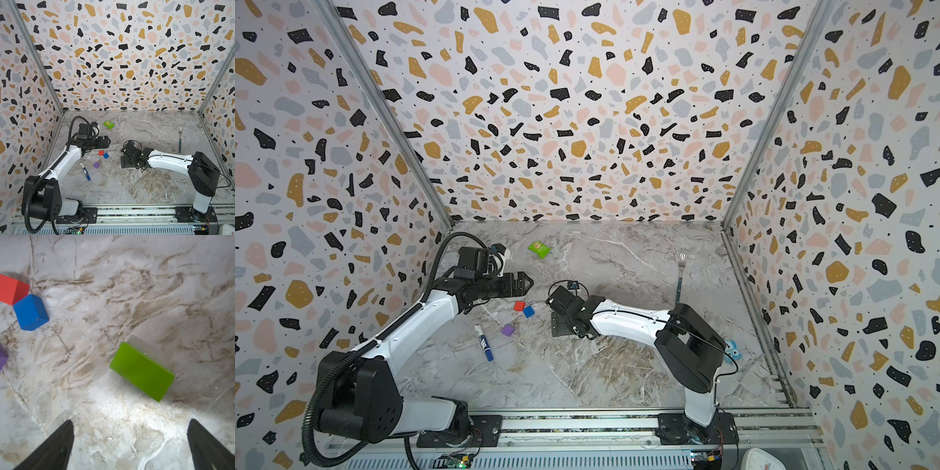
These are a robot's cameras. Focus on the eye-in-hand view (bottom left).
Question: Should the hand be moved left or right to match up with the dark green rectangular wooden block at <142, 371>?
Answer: I'd say right.

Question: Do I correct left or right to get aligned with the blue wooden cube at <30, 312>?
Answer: Left, as far as I can tell.

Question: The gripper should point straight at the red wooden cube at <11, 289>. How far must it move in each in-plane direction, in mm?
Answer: Adjust 141 millimetres to the left and 79 millimetres up.

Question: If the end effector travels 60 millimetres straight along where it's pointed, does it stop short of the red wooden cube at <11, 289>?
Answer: Yes

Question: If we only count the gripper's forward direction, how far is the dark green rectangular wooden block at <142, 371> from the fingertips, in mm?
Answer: 45 millimetres from the fingertips.

